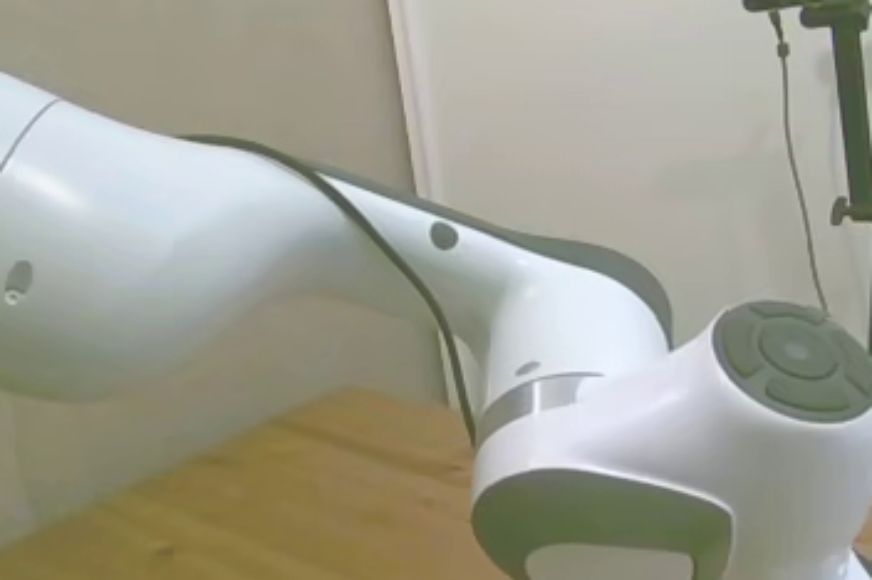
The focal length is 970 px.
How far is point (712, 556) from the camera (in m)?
0.395
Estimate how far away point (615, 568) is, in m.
0.400
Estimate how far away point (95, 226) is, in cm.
32.5
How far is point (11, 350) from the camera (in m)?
0.326
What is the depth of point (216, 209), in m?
0.361
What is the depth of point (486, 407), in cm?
44.5
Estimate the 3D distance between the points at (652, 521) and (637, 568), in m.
0.026
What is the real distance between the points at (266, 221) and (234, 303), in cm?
3.5
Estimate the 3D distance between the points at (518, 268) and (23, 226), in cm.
23.0
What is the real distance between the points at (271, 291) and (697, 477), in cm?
19.5
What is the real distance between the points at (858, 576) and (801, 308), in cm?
15.2
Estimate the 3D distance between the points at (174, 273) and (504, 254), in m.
0.178
